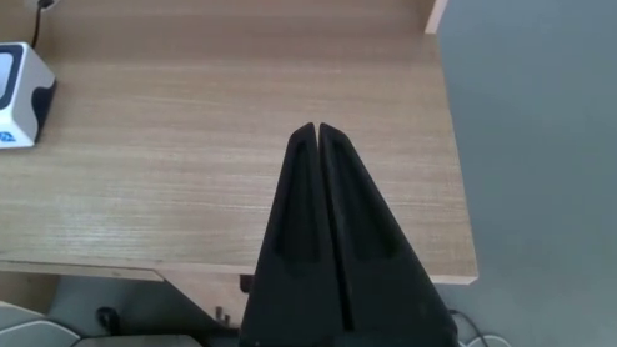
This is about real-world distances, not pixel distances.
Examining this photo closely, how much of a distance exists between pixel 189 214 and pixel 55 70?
0.295 metres

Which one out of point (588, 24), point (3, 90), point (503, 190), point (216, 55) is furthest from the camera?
point (588, 24)

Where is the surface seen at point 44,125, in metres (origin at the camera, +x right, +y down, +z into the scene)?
(-0.325, -0.059, 0.477)

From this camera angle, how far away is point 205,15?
0.571 meters

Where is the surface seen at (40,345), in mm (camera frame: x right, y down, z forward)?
(-675, 433, 992)

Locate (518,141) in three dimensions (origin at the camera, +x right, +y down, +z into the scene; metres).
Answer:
(0.667, -0.103, 1.335)

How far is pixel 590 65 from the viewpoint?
148.9 cm

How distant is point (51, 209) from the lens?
42.5cm

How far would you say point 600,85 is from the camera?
144.9 cm

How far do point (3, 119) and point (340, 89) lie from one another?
0.388 metres

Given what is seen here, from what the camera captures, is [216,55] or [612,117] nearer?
[216,55]

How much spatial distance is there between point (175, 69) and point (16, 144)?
8.18 inches

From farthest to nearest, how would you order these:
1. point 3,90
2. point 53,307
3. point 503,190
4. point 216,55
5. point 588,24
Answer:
point 588,24 > point 503,190 > point 53,307 > point 216,55 > point 3,90

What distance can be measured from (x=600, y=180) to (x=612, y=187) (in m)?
0.037

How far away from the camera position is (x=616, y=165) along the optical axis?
1306 mm

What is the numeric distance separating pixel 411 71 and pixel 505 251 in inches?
32.96

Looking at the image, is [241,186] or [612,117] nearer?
[241,186]

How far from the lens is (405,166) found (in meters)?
0.465

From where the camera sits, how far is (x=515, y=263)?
115.7 centimetres

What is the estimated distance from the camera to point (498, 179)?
1271mm

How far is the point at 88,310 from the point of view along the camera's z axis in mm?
1032

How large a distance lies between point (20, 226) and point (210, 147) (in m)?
0.218
